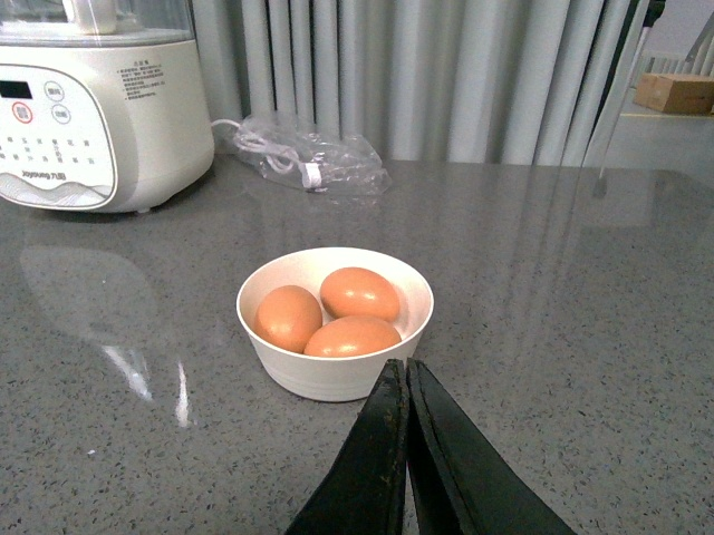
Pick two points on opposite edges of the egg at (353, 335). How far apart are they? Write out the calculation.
Actual size ≈ 5.0 cm
Edge pixels: (308, 341), (395, 330)
Apparent size = √((395 − 308)² + (341 − 330)²) = 88 px
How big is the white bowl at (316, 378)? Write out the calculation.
Actual size ≈ 10.8 cm
Edge pixels: (242, 324), (426, 324)
Apparent size = 426 − 242 = 184 px
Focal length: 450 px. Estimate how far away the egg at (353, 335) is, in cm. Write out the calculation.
Depth = focal length × actual size ÷ apparent size = 450 × 5.0 ÷ 88 = 25.6 cm
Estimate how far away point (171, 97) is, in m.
0.446
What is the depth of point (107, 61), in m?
0.385
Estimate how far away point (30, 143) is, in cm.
40.5
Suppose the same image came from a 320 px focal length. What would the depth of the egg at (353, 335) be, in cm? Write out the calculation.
Depth = focal length × actual size ÷ apparent size = 320 × 5.0 ÷ 88 = 18.2 cm
